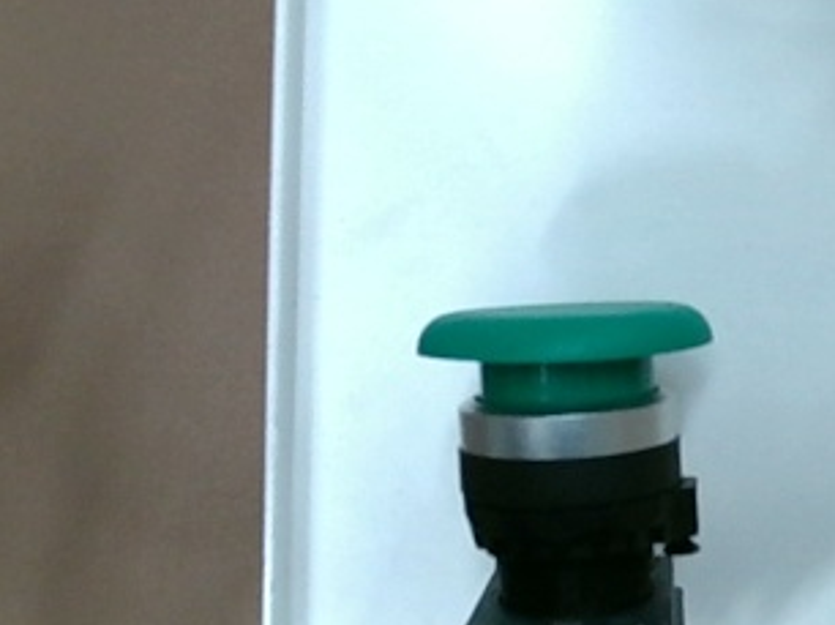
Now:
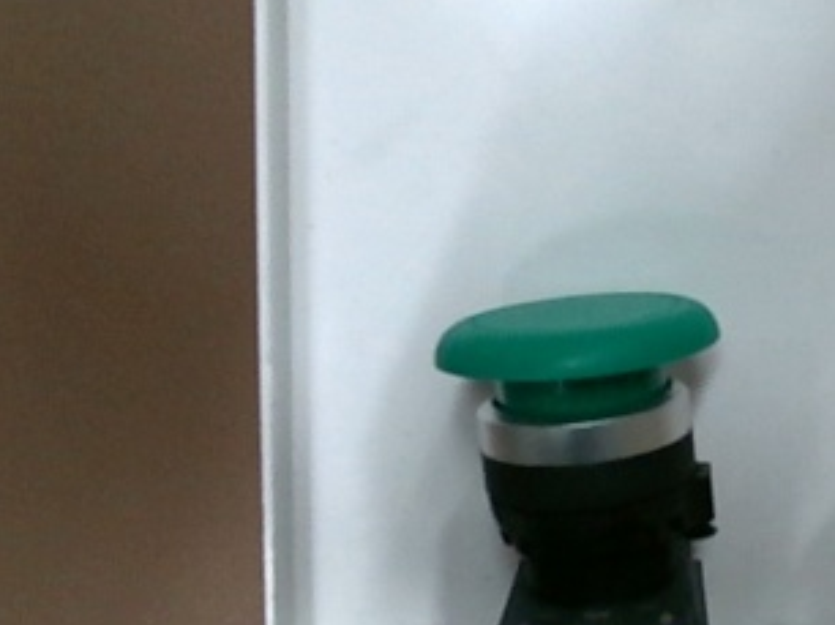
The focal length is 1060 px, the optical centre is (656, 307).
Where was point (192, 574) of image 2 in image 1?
[187, 593]
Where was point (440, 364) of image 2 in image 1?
moved
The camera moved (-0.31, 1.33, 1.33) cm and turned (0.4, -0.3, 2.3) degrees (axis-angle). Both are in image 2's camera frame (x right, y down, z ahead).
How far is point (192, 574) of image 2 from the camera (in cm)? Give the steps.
Same point in image 1: (187, 593)
Lens distortion: small
With the camera's turn undone = (187, 593) rotated by (-0.4, 0.3, -2.3) degrees = (205, 619)
Parallax in y = 619 - 574 = 45 px
Pixels from centre = 619 - 307 = 312 px
Depth = (focal length × move down - pixels from centre × move ahead) / parallax = (1060 × 1.33 - 312 × 1.33) / 45 = (1409.8 - 414.96) / 45 = 994.84 / 45 = 22.1 cm
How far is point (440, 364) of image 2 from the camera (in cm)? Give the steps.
Same point in image 1: it moved, so can't triangulate
Estimated depth ≈ 16.4 cm
